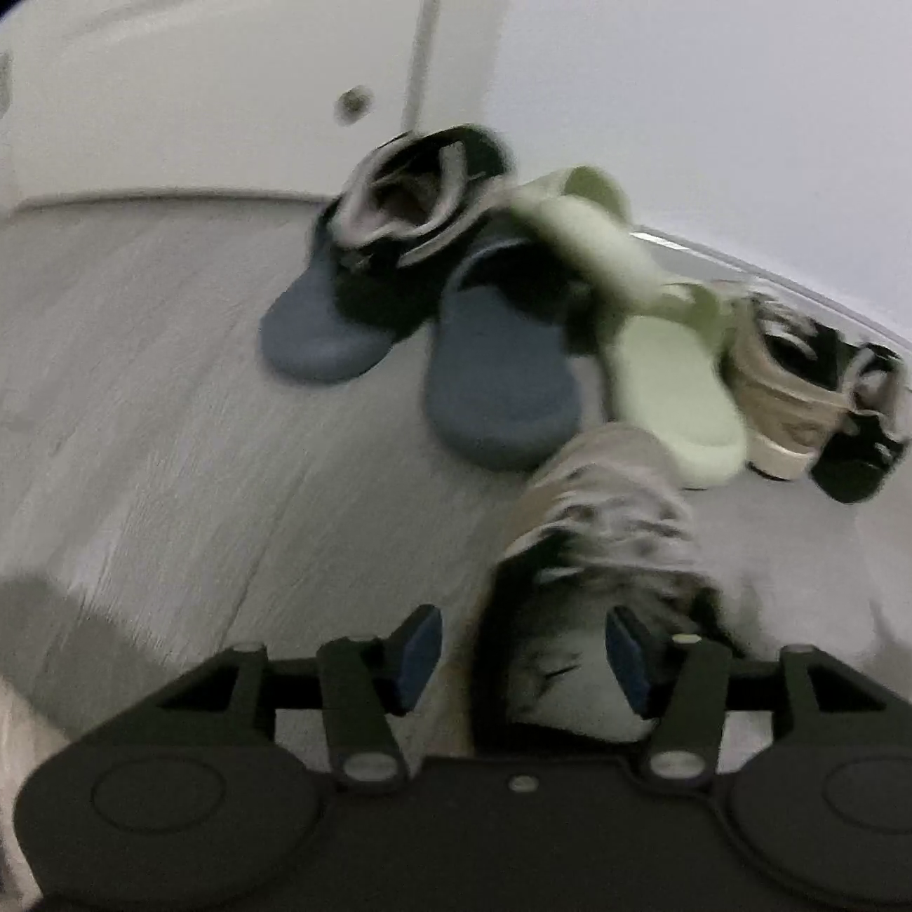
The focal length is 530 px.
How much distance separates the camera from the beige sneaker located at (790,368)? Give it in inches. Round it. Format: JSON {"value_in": 13}
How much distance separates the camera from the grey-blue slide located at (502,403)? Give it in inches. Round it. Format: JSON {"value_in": 12}
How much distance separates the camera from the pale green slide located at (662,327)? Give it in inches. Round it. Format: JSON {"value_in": 16}
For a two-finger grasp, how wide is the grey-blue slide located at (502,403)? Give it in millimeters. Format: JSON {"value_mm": 94}
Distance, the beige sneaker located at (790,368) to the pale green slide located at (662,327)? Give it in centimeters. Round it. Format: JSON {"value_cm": 12}
